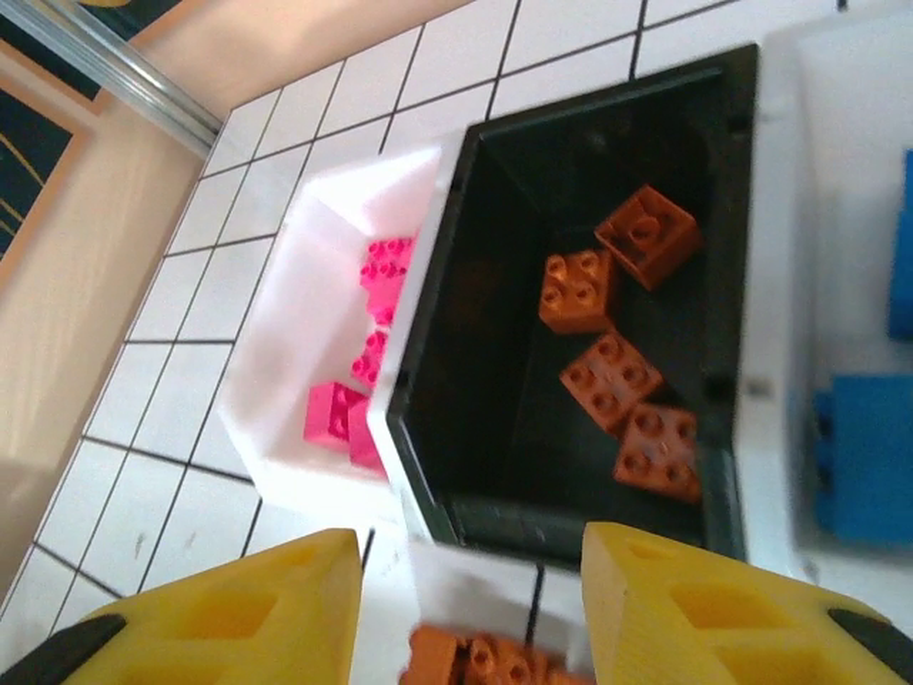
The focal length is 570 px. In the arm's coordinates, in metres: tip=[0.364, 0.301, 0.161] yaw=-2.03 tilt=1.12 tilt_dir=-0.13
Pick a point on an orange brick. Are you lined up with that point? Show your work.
Orange brick: at (654, 463)
Spot straight below the gripper: (698, 625)
Gap right in the image ≈ 0.002 m
Gap up in the image ≈ 0.053 m
Image right, in the arm's axes = (cos(yaw), sin(yaw)) = (cos(-2.03), sin(-2.03)) = (-0.443, -0.896)
Image up, in the arm's axes = (-sin(yaw), cos(yaw)) = (0.896, -0.443)
Move = gap right × image right + gap up × image up = 0.002 × (-0.443, -0.896) + 0.053 × (0.896, -0.443) = (0.047, -0.025) m
Target = tip + move = (0.364, 0.301) + (0.047, -0.025) = (0.411, 0.276) m
Distance to move = √(0.047² + (-0.025)²) = 0.053 m
Lined up (within 0.02 m)? 0.053 ≥ 0.02, so no
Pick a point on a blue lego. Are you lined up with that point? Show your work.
Blue lego: at (863, 448)
Spot straight below the gripper: (698, 625)
Gap right in the image ≈ 0.065 m
Gap up in the image ≈ 0.041 m
Image right, in the arm's axes = (cos(yaw), sin(yaw)) = (cos(-2.03), sin(-2.03)) = (-0.443, -0.896)
Image up, in the arm's axes = (-sin(yaw), cos(yaw)) = (0.896, -0.443)
Move = gap right × image right + gap up × image up = 0.065 × (-0.443, -0.896) + 0.041 × (0.896, -0.443) = (0.008, -0.076) m
Target = tip + move = (0.364, 0.301) + (0.008, -0.076) = (0.372, 0.225) m
Distance to move = √(0.008² + (-0.076)²) = 0.076 m
Lined up (within 0.02 m)? 0.076 ≥ 0.02, so no
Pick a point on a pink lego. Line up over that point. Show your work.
Pink lego: at (331, 400)
Spot straight below the gripper: (698, 625)
Gap right in the image ≈ -0.156 m
Gap up in the image ≈ 0.118 m
Image right, in the arm's axes = (cos(yaw), sin(yaw)) = (cos(-2.03), sin(-2.03)) = (-0.443, -0.896)
Image up, in the arm's axes = (-sin(yaw), cos(yaw)) = (0.896, -0.443)
Move = gap right × image right + gap up × image up = -0.156 × (-0.443, -0.896) + 0.118 × (0.896, -0.443) = (0.175, 0.088) m
Target = tip + move = (0.364, 0.301) + (0.175, 0.088) = (0.539, 0.389) m
Distance to move = √(0.175² + 0.088²) = 0.196 m
Lined up before moving (within 0.02 m)? 0.196 ≥ 0.02, so no
